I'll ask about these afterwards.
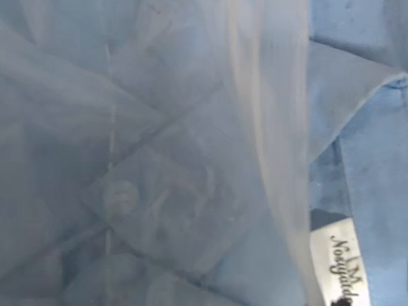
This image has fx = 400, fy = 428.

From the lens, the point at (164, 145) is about 165 mm away.
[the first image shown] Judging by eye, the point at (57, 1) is 180 mm from the camera.
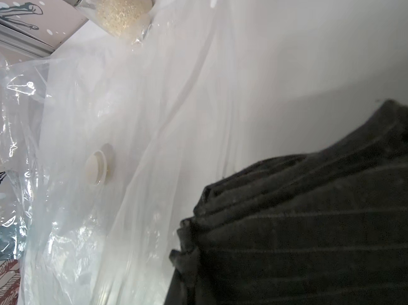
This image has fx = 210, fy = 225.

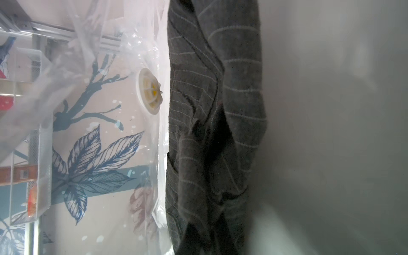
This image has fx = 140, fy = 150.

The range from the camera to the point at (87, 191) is 521 mm.
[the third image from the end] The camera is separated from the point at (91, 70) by 174 mm.
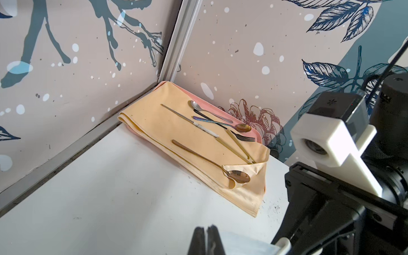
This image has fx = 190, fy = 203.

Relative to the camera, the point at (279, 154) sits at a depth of 697 mm.
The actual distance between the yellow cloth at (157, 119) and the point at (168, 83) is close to 178 mm.
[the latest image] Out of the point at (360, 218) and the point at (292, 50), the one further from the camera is the point at (292, 50).
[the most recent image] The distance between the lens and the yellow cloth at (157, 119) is 495 mm.
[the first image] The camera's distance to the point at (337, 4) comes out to 152 mm.
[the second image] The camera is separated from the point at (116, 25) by 241 mm.
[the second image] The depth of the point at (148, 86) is 248 mm.
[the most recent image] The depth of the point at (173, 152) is 435 mm.
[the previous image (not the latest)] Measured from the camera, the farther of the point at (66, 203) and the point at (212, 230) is the point at (66, 203).
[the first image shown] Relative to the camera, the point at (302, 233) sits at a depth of 145 mm.
